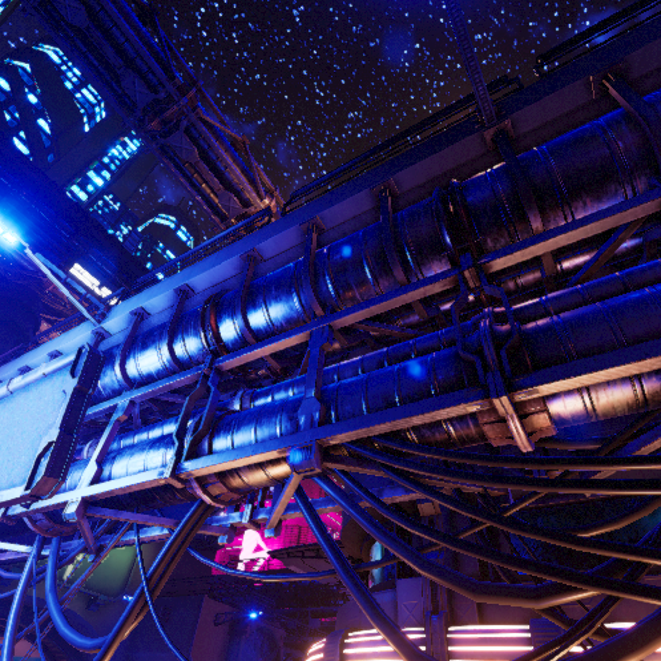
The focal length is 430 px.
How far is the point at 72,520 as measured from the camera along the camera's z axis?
24.5 feet

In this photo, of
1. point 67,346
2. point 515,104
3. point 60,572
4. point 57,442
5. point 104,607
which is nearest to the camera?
point 515,104

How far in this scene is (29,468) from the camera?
777 centimetres

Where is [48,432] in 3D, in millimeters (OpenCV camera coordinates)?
(-5369, 1951, 7987)

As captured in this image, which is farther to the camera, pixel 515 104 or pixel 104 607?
pixel 104 607

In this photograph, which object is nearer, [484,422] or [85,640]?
[484,422]

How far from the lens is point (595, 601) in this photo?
6261 millimetres

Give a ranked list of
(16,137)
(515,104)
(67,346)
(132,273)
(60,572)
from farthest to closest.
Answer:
(16,137), (132,273), (60,572), (67,346), (515,104)

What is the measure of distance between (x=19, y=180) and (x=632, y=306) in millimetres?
53616

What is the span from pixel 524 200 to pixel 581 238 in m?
0.88

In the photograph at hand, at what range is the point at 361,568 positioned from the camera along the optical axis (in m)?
5.51

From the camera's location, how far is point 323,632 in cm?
3227

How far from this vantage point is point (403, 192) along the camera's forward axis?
7622 millimetres

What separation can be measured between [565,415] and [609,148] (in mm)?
3504

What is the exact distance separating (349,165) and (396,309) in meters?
3.81

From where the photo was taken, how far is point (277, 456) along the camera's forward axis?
5869mm

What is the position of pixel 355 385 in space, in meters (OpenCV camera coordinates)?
(0.36, 0.79, 6.13)

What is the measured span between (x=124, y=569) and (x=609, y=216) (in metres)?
29.2

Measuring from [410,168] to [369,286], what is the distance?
2170mm

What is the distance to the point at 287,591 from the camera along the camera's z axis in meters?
38.5

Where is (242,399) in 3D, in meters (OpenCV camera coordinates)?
(-1.77, 1.39, 8.51)

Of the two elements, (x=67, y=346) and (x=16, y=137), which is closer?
(x=67, y=346)

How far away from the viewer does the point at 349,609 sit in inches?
334
